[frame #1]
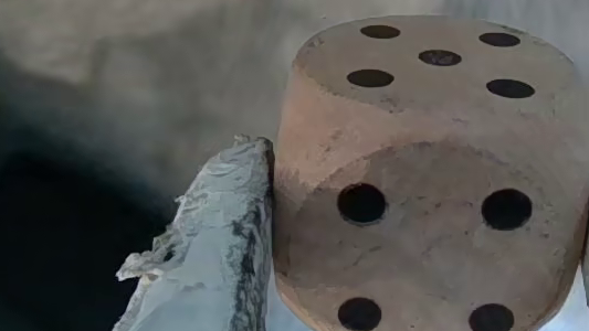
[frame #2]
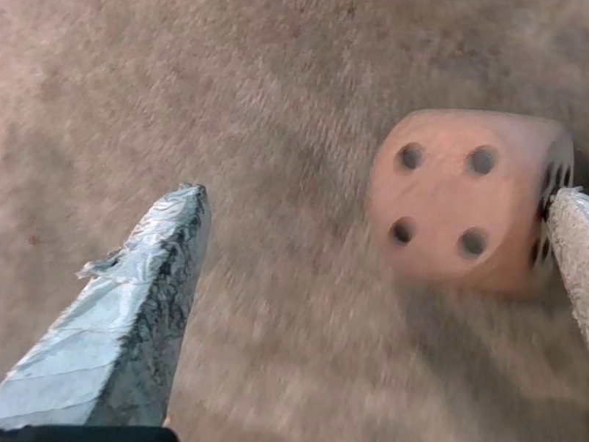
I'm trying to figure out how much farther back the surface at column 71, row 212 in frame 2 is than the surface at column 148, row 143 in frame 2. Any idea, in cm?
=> 4.4 centimeters
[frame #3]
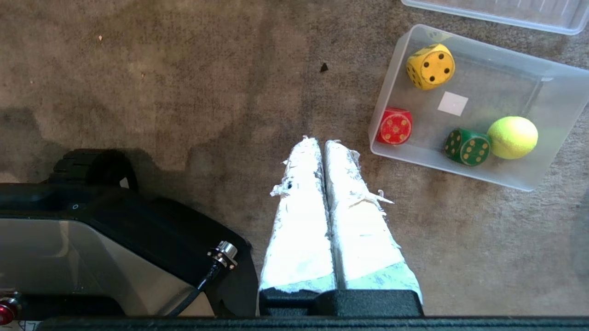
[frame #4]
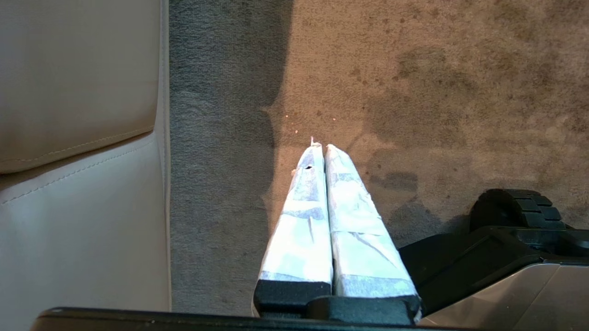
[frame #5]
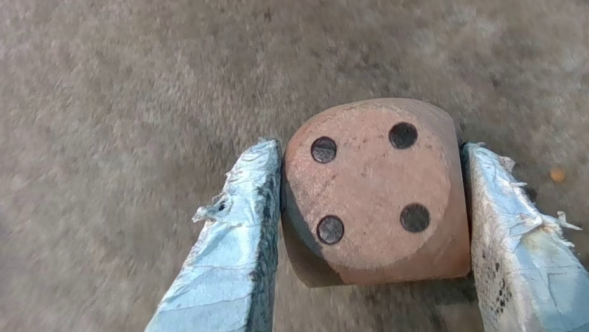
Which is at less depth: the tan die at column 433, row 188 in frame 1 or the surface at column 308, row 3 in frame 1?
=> the tan die at column 433, row 188 in frame 1
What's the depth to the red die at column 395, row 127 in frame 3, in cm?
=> 43.6 centimeters
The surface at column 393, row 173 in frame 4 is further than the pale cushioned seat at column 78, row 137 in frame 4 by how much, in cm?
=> 31.3 centimeters
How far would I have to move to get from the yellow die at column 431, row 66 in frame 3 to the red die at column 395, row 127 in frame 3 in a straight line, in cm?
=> 9.2 centimeters
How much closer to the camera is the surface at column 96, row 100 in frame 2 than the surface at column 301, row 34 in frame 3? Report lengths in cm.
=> 15.4 centimeters
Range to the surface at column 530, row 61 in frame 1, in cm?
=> 12.6 centimeters
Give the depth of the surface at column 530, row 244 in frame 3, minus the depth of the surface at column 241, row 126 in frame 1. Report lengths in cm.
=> 9.9 centimeters
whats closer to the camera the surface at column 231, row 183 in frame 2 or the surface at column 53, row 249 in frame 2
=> the surface at column 231, row 183 in frame 2
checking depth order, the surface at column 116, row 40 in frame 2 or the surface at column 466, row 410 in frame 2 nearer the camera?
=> the surface at column 466, row 410 in frame 2
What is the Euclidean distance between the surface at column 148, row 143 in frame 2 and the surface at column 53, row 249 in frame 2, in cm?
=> 11.6 centimeters
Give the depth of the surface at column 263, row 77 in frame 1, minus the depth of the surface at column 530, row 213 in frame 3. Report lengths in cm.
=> -11.2 centimeters
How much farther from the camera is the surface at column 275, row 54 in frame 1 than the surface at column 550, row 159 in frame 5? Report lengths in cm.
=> 29.6 centimeters
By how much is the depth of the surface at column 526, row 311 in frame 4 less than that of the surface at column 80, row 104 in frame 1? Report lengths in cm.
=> 18.9 centimeters
